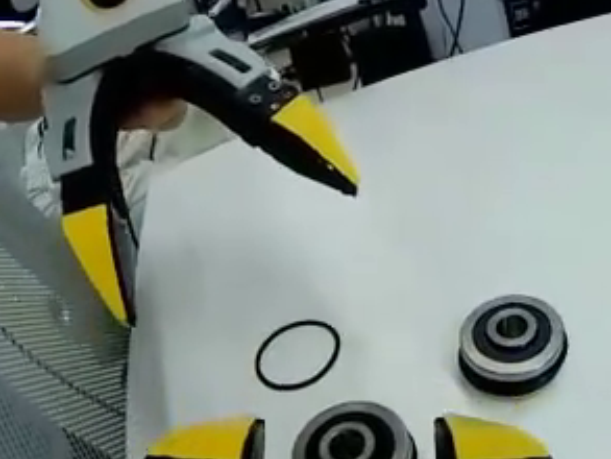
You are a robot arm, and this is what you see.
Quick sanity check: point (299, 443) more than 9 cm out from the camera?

yes

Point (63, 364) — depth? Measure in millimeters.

217 mm

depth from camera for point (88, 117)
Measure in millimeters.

177 mm

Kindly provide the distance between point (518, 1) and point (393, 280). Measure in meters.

2.041 m

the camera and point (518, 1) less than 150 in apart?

yes

